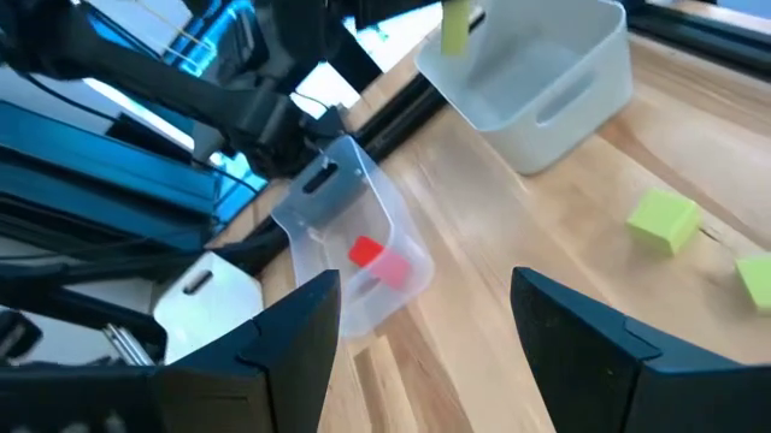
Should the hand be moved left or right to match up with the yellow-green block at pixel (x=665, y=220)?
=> right
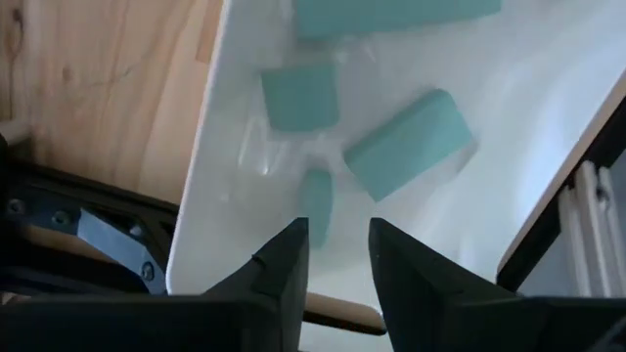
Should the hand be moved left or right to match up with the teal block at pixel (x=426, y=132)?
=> right
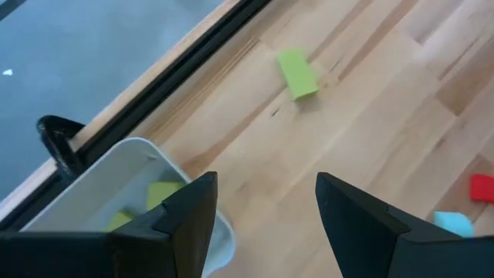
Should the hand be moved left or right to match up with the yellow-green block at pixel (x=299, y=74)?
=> right
